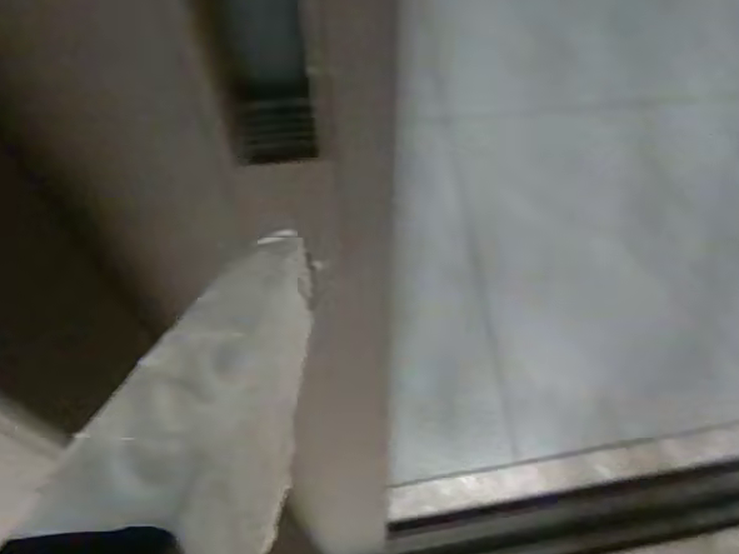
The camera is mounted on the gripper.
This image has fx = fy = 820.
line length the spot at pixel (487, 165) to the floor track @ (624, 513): 0.62m
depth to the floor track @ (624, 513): 1.14m
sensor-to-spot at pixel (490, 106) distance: 1.44m
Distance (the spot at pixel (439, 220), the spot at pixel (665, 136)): 0.46m
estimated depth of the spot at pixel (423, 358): 1.27m
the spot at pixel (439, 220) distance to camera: 1.35m
